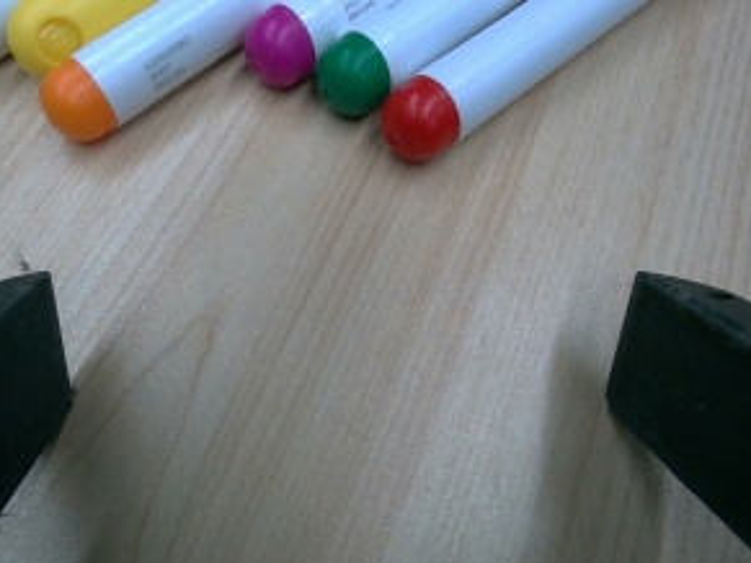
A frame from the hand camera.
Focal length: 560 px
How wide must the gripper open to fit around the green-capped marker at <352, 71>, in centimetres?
1.3cm.
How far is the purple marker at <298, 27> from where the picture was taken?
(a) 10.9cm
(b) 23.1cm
a
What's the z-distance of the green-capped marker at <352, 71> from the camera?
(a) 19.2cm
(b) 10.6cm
b
